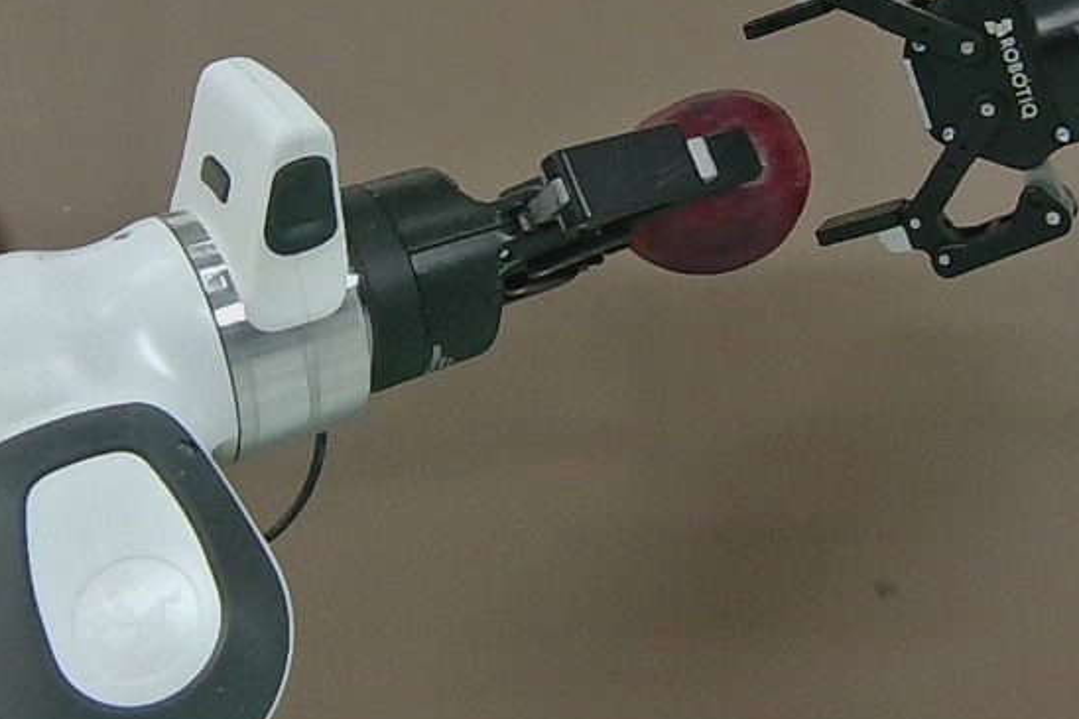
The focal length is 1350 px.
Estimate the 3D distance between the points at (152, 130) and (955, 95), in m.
0.57
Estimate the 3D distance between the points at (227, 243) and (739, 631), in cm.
52.0
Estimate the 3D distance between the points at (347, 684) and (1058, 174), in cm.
56.0
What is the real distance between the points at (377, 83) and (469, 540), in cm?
30.3
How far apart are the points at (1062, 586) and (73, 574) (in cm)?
65.2
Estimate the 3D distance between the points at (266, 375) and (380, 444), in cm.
43.2
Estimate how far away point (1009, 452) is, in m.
0.86
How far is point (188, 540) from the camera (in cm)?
38.8
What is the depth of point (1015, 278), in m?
0.88
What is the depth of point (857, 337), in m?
0.88
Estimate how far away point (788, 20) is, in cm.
55.5
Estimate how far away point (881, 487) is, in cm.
85.9
